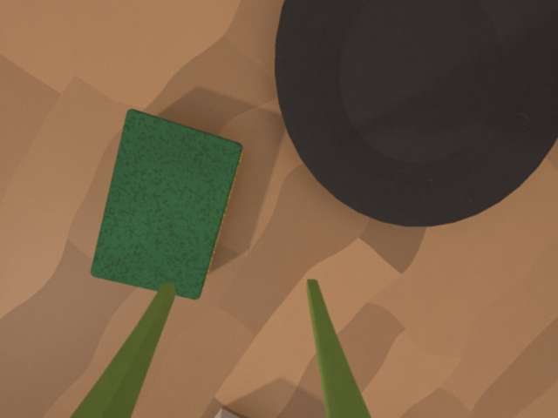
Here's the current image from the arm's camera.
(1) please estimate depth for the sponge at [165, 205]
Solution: I'd estimate 152mm.
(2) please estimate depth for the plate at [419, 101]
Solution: I'd estimate 189mm.
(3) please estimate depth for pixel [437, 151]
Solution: I'd estimate 196mm.
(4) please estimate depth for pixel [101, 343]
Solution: I'd estimate 198mm.
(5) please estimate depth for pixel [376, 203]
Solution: I'd estimate 186mm.
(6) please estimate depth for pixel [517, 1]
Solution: I'd estimate 179mm.
